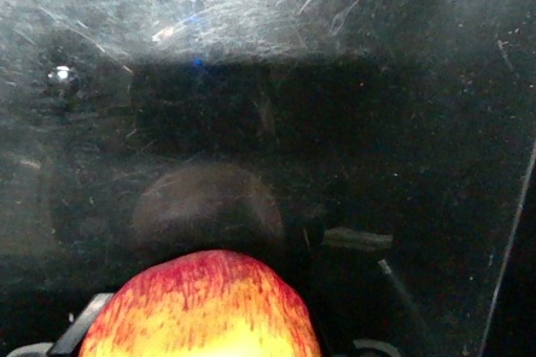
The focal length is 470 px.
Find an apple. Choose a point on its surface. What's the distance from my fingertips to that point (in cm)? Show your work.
Where the fingertips would meet: pixel (212, 312), depth ≈ 16.4 cm
Apple: pixel (204, 338), depth ≈ 10.7 cm
Ahead = object depth - fingertip depth = 10.7 - 16.4 = -5.7 cm
Right of the fingertips ≈ 0.2 cm
Down from the fingertips ≈ -1.6 cm
Distance = √(ahead² + right² + down²) = √((-5.7)² + 0.2² + (-1.6)²) = 5.9 cm
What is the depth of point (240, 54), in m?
0.134
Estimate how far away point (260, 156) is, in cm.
14.3
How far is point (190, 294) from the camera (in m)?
0.121
